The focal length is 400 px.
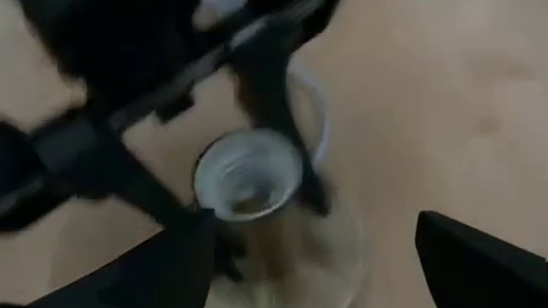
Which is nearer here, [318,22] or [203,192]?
[203,192]

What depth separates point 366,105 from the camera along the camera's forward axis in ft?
0.845

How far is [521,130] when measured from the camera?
9.19 inches

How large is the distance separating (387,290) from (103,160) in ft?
0.454

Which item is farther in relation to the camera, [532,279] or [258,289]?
[258,289]

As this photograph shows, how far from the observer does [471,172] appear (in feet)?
0.722

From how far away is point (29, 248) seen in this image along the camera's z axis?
221mm

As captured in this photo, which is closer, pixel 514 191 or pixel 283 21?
pixel 283 21

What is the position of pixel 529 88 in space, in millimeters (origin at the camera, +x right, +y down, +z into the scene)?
(163, -42, 251)

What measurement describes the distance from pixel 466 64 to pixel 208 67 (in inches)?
7.49

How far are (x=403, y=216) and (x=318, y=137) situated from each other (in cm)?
7.0

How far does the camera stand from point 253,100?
0.553ft

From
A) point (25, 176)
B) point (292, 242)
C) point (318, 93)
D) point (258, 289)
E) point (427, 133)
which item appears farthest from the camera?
point (318, 93)

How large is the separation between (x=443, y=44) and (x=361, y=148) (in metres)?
0.112

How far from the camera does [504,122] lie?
0.238 m

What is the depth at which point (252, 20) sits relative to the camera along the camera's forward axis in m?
0.167

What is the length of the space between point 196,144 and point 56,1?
15.9 centimetres

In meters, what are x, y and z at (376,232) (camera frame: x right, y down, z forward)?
(0.053, 0.041, 0.205)

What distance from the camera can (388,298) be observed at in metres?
0.185

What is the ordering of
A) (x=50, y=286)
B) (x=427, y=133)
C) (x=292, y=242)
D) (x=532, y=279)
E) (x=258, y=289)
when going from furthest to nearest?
(x=427, y=133), (x=50, y=286), (x=258, y=289), (x=292, y=242), (x=532, y=279)

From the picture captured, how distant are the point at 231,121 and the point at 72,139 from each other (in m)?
0.132

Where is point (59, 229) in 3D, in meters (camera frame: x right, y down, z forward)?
(-0.123, 0.043, 0.227)

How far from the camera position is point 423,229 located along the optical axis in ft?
0.332
